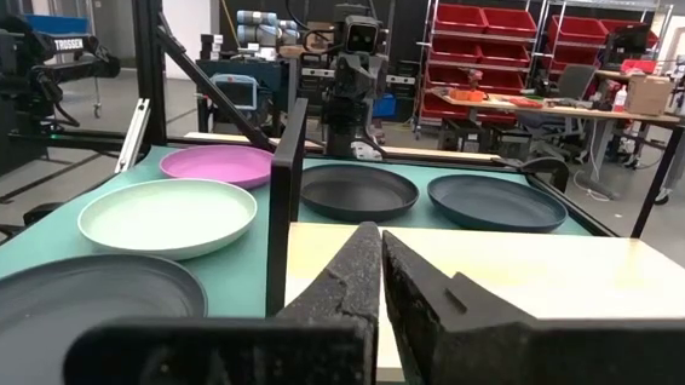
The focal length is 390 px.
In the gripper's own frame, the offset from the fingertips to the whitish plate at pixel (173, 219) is 21.4 cm to the left, 17.5 cm down and 33.8 cm forward.
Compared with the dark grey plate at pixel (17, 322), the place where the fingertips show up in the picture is higher.
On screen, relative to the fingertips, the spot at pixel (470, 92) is higher.
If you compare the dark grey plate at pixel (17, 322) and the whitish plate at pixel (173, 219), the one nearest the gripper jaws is the dark grey plate.
